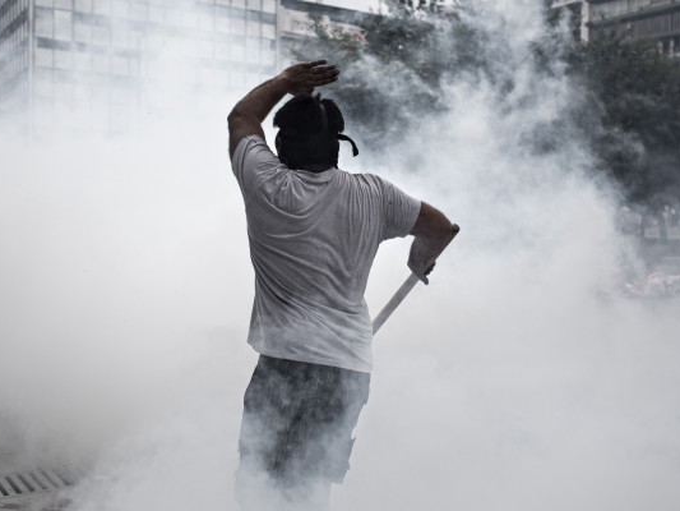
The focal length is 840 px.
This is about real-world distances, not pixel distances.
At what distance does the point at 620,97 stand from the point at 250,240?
1716 cm

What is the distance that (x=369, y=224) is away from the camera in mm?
2117

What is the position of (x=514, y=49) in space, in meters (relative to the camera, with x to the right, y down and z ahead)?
(2.27, -2.68, 10.93)

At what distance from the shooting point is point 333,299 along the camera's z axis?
2.09 m

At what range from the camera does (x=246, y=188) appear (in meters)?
2.08

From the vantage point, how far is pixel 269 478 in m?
2.18

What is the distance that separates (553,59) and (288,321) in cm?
1146

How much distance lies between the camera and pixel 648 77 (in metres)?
19.4

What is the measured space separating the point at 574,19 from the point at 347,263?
46.6 feet

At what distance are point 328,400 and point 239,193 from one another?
12.2 feet

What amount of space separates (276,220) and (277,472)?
650 millimetres

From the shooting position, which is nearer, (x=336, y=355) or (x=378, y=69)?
(x=336, y=355)

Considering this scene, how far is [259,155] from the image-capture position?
6.78 feet

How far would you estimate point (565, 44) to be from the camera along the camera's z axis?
1414cm

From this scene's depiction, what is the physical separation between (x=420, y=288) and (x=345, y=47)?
919 cm

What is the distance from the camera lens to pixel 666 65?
2050 cm

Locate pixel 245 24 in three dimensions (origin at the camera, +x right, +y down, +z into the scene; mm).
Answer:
(-750, -1829, 6703)

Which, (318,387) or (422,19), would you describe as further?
(422,19)

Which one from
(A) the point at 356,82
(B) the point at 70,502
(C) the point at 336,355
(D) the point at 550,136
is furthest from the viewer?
(A) the point at 356,82

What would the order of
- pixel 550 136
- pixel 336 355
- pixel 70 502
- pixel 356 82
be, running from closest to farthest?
1. pixel 336 355
2. pixel 70 502
3. pixel 550 136
4. pixel 356 82

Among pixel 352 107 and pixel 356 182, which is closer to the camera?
pixel 356 182

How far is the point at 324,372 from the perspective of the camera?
82.1 inches

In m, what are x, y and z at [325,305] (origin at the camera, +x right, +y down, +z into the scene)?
(-0.03, 0.12, 2.09)
